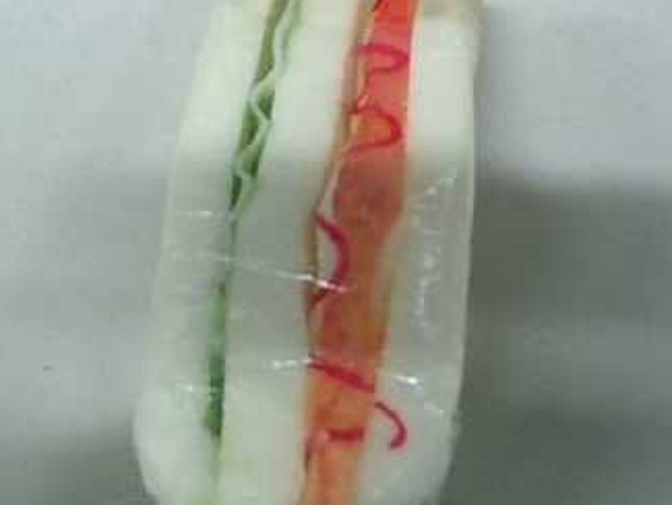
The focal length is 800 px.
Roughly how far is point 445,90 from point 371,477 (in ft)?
0.193

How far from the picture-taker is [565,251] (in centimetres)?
18.2

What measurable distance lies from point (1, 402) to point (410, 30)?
13.2 cm

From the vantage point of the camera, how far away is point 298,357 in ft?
0.372

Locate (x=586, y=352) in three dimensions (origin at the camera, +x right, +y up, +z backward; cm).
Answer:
(5.8, -2.3, -18.7)

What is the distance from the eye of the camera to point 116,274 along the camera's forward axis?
18.5cm

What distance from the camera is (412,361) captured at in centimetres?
11.2

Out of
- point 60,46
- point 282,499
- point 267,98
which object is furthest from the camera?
point 60,46

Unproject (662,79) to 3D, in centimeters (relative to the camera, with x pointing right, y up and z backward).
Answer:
(7.2, 3.8, -17.3)

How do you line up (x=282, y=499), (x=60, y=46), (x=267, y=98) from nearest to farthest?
(x=282, y=499) → (x=267, y=98) → (x=60, y=46)

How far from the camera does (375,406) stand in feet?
0.361

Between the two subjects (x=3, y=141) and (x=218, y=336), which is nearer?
(x=218, y=336)

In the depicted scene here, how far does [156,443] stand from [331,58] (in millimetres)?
65

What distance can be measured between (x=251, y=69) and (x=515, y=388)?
0.101 metres

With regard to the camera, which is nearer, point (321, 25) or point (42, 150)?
point (321, 25)

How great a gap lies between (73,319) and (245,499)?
0.314 ft

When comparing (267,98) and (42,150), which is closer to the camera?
(267,98)

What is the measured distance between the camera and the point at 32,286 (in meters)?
0.186

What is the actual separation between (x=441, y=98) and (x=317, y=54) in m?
0.022

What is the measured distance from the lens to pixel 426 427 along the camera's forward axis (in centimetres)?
10.9

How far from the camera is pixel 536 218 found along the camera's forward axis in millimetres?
180

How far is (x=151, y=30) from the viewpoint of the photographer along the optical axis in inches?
6.77

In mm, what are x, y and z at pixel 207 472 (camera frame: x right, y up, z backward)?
(-17, -29, -110)
